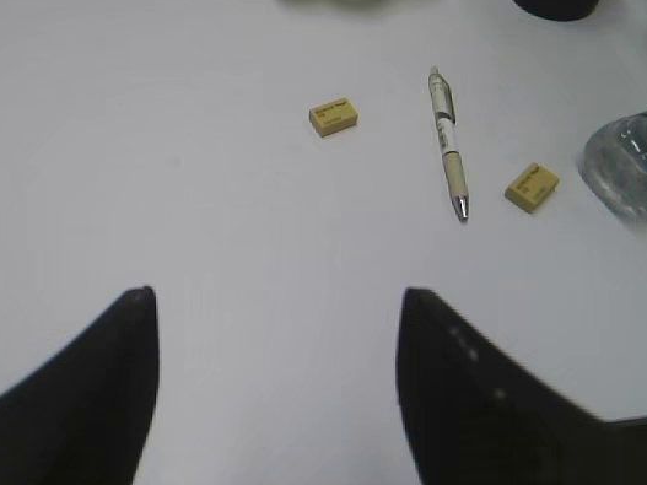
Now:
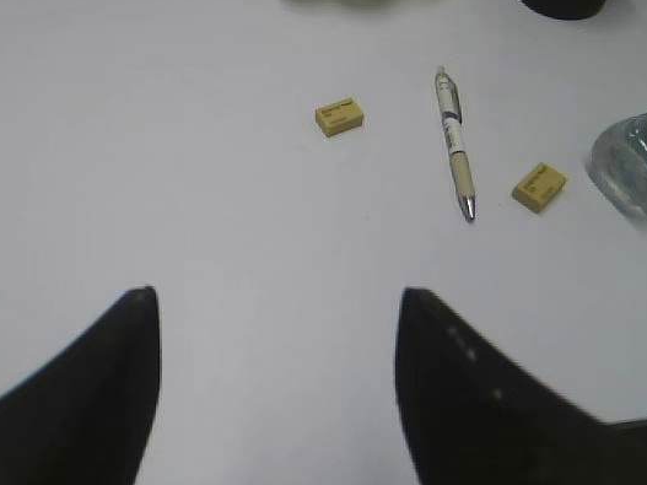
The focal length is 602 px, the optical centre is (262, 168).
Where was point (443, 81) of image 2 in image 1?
[437, 82]
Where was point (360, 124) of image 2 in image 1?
[354, 124]
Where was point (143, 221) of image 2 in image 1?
[137, 221]
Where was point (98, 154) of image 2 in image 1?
[93, 154]
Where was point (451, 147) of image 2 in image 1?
[444, 148]
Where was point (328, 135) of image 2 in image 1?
[322, 135]
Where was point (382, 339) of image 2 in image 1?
[376, 339]
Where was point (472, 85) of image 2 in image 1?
[465, 85]
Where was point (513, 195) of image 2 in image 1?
[506, 195]
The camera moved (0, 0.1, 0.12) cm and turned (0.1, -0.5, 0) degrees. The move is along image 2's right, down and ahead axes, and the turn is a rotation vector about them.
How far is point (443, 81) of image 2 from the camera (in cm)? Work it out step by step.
Same point in image 1: (437, 82)
Lens distortion: small
With the camera's turn undone = (437, 82) rotated by (-0.1, 0.5, 0) degrees = (443, 83)
Shift in y = 83 - 81 = 2 px, too small to triangulate
Depth ~ 48.0 cm
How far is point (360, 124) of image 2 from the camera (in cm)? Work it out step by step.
Same point in image 1: (354, 124)
Lens distortion: small
With the camera's turn undone = (354, 124) rotated by (-0.1, 0.5, 0) degrees = (359, 125)
Shift in x = 359 - 360 = -1 px, too small to triangulate
Depth ~ 46.2 cm
